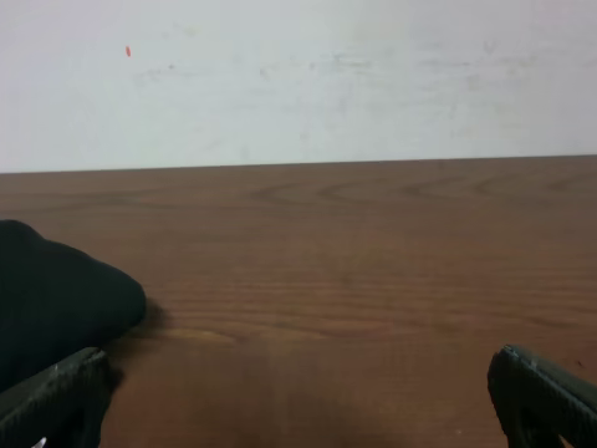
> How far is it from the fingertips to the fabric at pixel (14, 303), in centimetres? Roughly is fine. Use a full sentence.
The distance from the fingertips to the fabric at pixel (14, 303) is 21 centimetres.
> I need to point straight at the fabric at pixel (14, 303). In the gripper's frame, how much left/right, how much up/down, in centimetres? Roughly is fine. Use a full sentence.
The in-plane displacement from the gripper axis to the fabric at pixel (14, 303) amounts to 16 centimetres to the left and 7 centimetres down.
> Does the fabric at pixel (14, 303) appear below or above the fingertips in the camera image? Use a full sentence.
The fabric at pixel (14, 303) appears above the fingertips in the camera image.
